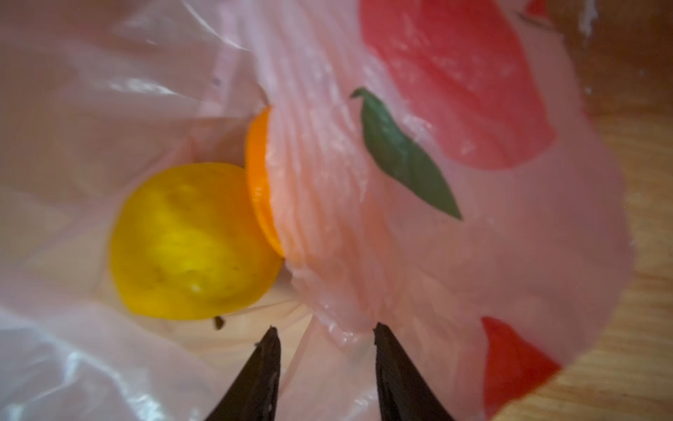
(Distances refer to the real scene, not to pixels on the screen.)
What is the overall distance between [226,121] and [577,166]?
0.204 metres

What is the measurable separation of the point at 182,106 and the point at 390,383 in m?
0.155

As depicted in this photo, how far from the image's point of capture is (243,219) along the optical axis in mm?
124

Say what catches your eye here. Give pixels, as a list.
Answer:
- plastic bag [364,218]

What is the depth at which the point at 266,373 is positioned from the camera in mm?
72

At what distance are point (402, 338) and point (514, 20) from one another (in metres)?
0.190

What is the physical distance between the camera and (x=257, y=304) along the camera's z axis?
7.07 inches

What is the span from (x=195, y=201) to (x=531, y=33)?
18.9cm

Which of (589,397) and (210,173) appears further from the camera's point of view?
(589,397)

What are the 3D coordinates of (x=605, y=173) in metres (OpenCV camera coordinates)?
(0.161, -0.016, 0.136)

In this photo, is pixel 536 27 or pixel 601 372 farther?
pixel 601 372

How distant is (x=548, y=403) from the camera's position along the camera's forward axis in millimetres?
188

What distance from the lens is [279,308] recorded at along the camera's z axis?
179 millimetres

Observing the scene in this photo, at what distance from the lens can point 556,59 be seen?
12.3cm

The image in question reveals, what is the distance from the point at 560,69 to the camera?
12.5cm

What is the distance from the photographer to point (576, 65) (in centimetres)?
12.4

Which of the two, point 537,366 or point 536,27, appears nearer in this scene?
point 536,27

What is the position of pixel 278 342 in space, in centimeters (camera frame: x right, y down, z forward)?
(-1.9, 4.9, 8.9)
